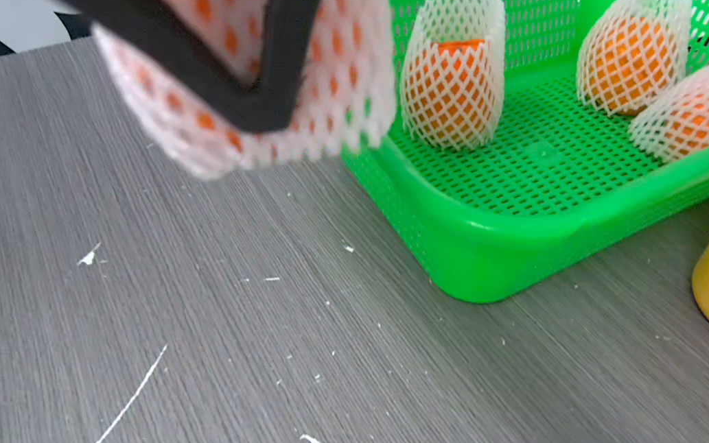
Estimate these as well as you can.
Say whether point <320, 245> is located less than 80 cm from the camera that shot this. Yes
